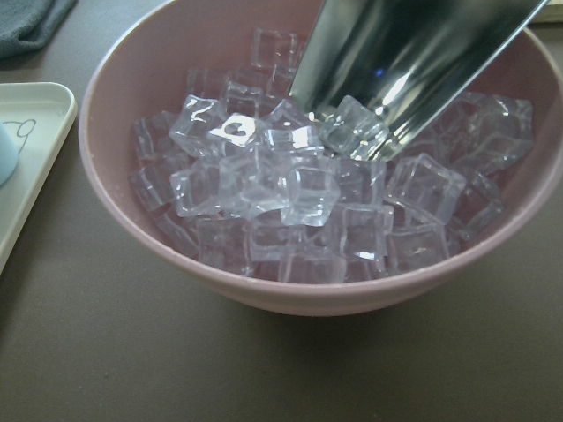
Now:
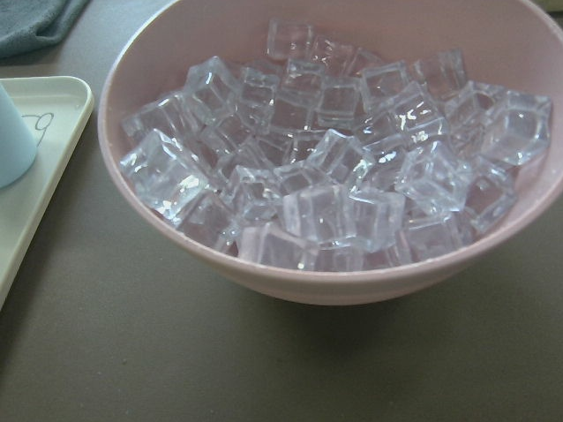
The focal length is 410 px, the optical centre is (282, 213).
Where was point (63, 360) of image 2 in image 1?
[44, 374]
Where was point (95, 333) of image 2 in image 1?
[77, 346]
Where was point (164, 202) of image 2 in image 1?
moved
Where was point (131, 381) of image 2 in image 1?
[113, 395]
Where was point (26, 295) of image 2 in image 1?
[5, 307]
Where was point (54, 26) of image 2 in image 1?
[37, 30]
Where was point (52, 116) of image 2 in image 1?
[34, 122]
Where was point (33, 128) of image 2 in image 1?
[15, 135]
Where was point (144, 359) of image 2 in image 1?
[126, 373]
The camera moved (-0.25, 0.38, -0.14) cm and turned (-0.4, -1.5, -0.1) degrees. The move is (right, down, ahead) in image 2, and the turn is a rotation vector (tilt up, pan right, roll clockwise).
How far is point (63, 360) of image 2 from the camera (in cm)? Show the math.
Match in image 1: (44, 374)
Lens distortion: small
Corrected for the turn = (44, 374) rotated by (0.4, 1.5, 0.1) degrees = (58, 368)
Parallax in y = 368 - 360 = 8 px, too small to triangulate
Estimated depth ≈ 21.6 cm
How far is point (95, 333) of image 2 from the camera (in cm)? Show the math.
Match in image 1: (77, 346)
Lens distortion: small
Corrected for the turn = (77, 346) rotated by (0.4, 1.5, 0.1) degrees = (90, 341)
Parallax in y = 341 - 333 = 8 px, too small to triangulate
Estimated depth ≈ 22.2 cm
